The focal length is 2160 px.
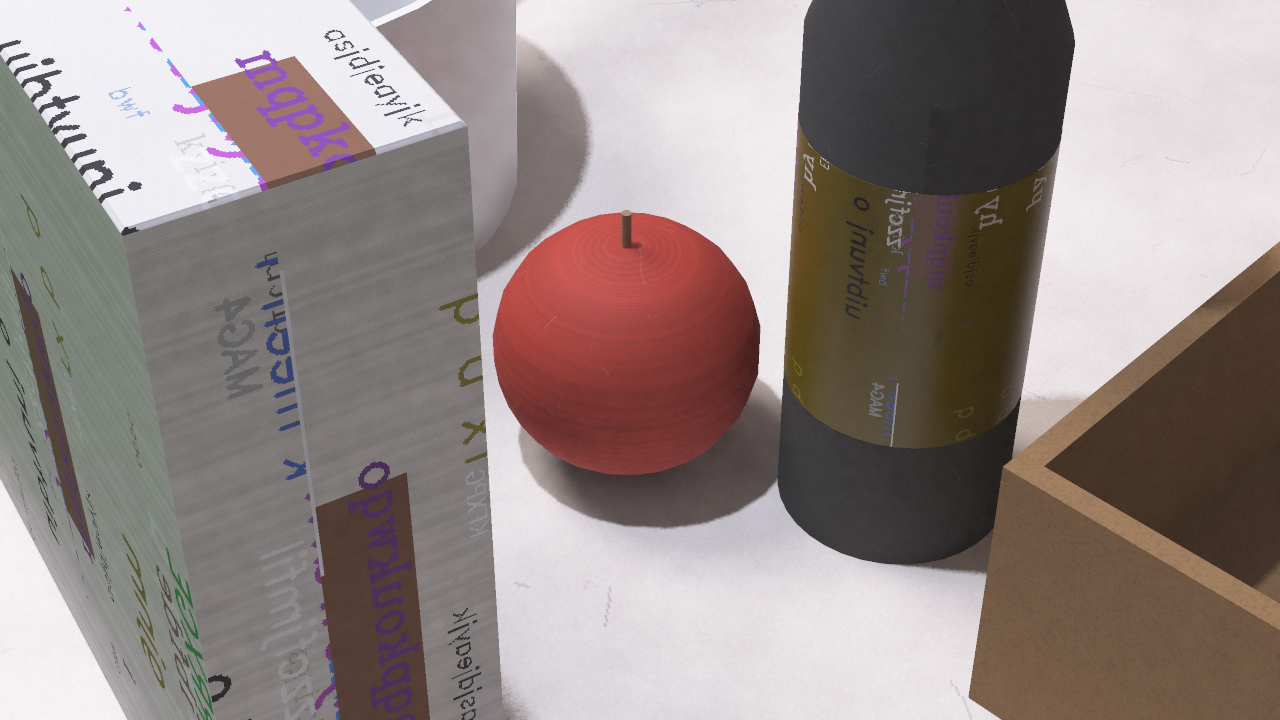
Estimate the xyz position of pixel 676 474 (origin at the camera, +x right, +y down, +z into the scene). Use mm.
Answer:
(10, 30, 572)

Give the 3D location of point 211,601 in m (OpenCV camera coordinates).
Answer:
(-0.075, 0.042, 0.380)

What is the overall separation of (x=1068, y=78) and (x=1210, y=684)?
0.134m

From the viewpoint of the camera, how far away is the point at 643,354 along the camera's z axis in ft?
1.734

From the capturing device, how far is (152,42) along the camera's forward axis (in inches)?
14.42

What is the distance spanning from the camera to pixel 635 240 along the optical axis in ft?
1.784

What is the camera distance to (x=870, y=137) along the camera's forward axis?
1.536 ft

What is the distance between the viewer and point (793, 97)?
709 millimetres

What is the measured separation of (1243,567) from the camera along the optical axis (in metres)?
0.542

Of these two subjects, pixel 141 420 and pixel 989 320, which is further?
pixel 989 320

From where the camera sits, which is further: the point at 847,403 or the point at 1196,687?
the point at 847,403

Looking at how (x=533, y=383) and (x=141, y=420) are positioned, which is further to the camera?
(x=533, y=383)

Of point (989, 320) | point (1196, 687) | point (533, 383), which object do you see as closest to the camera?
point (1196, 687)

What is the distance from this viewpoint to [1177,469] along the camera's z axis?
529mm

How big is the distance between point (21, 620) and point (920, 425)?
0.225m

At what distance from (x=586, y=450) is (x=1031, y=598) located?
0.123 meters

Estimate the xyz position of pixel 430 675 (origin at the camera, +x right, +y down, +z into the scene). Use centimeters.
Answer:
(-4.1, 6.2, 42.3)

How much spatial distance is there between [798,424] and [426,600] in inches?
6.06

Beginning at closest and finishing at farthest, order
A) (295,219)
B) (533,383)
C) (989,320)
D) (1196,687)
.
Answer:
(295,219) → (1196,687) → (989,320) → (533,383)

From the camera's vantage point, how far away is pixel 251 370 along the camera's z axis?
35.5 centimetres

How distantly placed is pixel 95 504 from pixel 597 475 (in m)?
0.165

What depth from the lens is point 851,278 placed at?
495 millimetres

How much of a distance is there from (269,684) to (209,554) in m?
0.038
